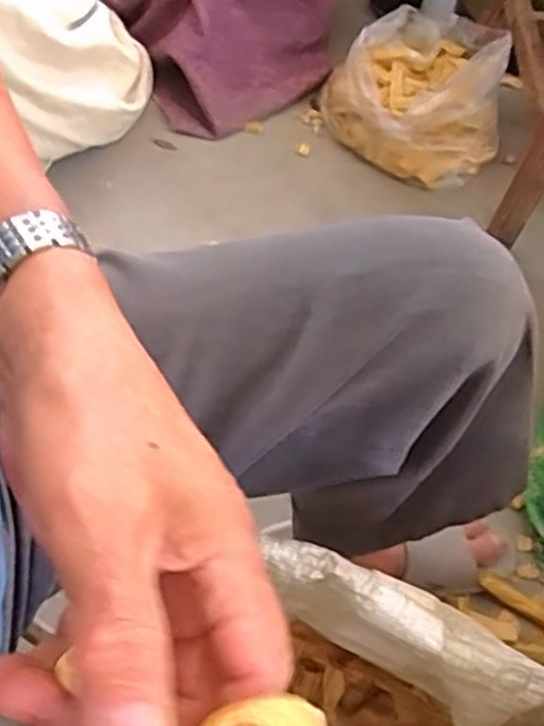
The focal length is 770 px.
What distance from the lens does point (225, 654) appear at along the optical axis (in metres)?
0.23

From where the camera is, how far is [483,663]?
47.3 cm

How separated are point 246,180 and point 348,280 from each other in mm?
714

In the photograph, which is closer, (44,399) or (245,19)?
(44,399)

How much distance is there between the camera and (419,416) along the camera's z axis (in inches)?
17.15

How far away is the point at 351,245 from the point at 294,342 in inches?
2.53

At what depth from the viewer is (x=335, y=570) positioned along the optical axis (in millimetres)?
479

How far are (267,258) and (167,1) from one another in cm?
84.5

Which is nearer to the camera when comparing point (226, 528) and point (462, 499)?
point (226, 528)

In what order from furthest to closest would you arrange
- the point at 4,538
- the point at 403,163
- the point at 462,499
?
the point at 403,163
the point at 462,499
the point at 4,538

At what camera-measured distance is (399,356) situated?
427 millimetres

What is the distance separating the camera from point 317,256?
16.83 inches

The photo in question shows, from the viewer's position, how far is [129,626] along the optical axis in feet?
0.63

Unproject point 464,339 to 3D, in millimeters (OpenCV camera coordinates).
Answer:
(105, -13, 421)

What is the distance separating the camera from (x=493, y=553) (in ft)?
2.66

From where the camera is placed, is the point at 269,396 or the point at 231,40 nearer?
the point at 269,396

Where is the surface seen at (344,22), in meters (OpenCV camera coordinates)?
(0.120, -0.565, 1.282)

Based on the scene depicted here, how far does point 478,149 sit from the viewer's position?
3.598 feet

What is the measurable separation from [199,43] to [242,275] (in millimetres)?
808

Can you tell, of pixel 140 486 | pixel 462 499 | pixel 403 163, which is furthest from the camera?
pixel 403 163

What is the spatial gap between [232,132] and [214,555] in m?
0.97

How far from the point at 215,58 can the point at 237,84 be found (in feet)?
0.17

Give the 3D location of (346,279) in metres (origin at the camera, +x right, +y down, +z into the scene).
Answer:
(0.040, -0.045, 0.416)
